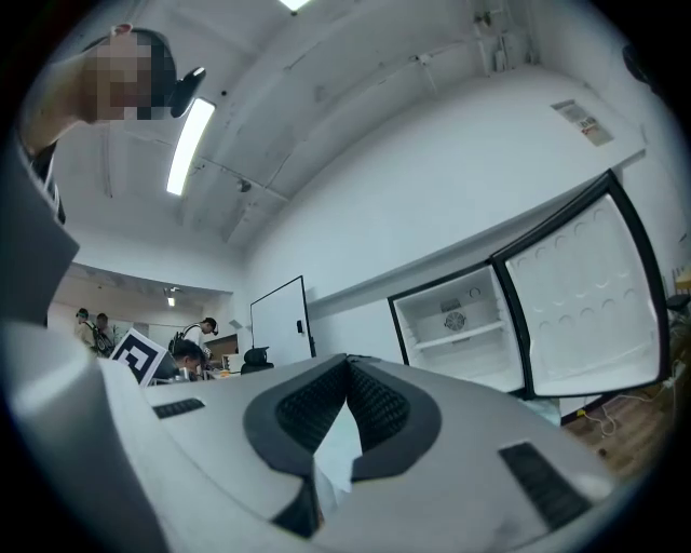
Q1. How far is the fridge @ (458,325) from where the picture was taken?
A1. 613 mm

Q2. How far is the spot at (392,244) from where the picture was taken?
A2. 1145 mm

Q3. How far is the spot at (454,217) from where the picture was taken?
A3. 908 mm

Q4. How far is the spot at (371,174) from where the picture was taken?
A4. 1363 mm

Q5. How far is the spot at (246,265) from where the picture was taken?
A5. 2899 mm

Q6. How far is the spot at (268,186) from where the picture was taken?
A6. 1896 mm

